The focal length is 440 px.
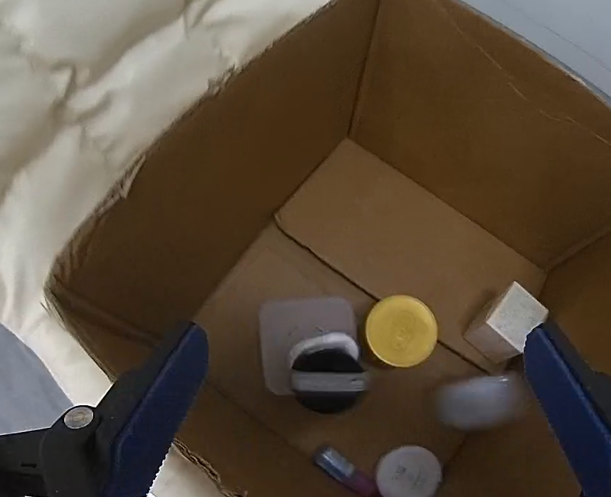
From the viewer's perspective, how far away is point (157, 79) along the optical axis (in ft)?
1.194

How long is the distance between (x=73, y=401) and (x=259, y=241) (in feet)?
0.736

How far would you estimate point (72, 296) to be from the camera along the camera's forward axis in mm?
188

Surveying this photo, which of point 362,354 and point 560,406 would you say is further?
point 362,354

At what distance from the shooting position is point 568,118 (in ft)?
0.829

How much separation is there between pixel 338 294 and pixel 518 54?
254 mm

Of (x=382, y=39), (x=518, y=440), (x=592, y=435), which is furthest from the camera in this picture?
(x=382, y=39)

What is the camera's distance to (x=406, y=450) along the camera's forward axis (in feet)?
1.091

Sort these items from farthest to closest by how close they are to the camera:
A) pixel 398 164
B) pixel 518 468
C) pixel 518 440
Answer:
pixel 398 164 → pixel 518 440 → pixel 518 468

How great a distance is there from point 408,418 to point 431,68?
296 millimetres

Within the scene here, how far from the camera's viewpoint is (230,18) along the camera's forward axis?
0.384m

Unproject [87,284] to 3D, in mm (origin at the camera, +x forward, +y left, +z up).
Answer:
(202, 112, -20)

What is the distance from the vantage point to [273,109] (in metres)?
0.273

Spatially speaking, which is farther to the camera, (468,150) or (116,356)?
(468,150)

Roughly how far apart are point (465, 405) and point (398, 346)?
69mm

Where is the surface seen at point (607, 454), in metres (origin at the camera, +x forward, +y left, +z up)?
(0.061, -0.055, -0.042)

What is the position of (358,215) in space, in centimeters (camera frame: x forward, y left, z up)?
(41.9, -5.2, 3.2)

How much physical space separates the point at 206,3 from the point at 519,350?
42.7 cm

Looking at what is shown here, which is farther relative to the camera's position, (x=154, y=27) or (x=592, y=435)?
(x=154, y=27)

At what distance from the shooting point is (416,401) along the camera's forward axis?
0.362 m

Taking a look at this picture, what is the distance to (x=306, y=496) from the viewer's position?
0.215 metres

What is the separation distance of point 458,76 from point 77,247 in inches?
10.99

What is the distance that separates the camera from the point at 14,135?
0.871 ft
